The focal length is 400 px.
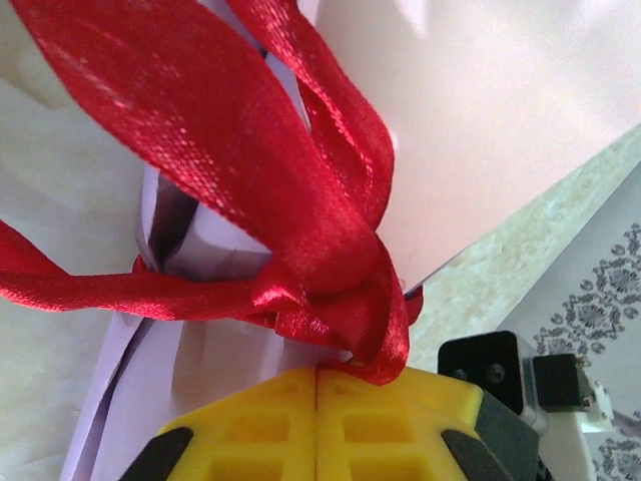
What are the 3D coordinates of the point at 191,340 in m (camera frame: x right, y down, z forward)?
(-0.030, 0.024, 0.098)

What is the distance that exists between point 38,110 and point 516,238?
36.9cm

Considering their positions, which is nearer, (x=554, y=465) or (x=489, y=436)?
(x=489, y=436)

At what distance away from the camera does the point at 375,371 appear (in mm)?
82

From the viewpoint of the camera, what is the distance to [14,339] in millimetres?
116

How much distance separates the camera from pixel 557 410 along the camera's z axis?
0.529 feet

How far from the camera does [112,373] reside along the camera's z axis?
110mm

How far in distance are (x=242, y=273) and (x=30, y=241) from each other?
0.061 m

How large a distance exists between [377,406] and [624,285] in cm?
57.8

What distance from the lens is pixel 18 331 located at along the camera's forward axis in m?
0.115

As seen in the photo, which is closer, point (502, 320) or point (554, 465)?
point (554, 465)

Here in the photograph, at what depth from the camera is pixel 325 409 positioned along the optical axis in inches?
2.81

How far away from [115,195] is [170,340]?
4.4cm

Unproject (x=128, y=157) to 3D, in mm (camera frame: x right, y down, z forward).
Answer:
(-50, -23, 106)

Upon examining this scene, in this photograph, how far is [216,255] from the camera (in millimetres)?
89

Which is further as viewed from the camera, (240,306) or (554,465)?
(554,465)

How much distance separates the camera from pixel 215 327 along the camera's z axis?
96 mm
